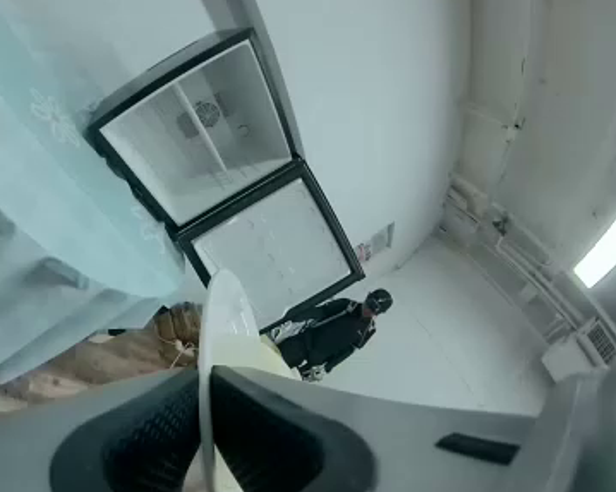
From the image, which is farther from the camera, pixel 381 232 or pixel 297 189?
pixel 381 232

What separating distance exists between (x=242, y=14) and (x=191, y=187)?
778 mm

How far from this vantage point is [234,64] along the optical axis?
1.982ft

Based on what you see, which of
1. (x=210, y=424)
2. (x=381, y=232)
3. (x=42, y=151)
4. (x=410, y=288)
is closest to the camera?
(x=210, y=424)

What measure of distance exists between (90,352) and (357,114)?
192.7 centimetres

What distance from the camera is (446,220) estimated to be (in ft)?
10.513

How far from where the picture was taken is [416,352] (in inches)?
103.70

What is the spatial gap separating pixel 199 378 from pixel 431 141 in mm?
2448

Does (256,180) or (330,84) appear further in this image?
(330,84)

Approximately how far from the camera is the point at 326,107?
1307 millimetres

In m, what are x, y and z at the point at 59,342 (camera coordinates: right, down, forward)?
(-0.456, 0.202, 0.328)

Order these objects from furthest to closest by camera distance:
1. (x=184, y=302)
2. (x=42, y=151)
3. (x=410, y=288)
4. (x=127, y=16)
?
(x=410, y=288)
(x=184, y=302)
(x=127, y=16)
(x=42, y=151)

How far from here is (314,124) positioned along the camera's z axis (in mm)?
1330

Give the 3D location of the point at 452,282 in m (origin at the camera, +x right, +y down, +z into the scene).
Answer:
(1.646, 0.403, 2.999)

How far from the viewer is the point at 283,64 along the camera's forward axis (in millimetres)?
1019

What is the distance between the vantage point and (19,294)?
0.203 m

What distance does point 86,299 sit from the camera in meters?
0.274

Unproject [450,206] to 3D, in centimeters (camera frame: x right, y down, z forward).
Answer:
(165.5, -42.7, 303.2)

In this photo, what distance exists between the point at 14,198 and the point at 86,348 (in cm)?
113.0

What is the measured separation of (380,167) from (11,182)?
199.7 cm

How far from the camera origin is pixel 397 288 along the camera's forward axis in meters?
3.080

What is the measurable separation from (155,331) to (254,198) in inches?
60.51

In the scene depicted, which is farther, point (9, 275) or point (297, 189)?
point (297, 189)
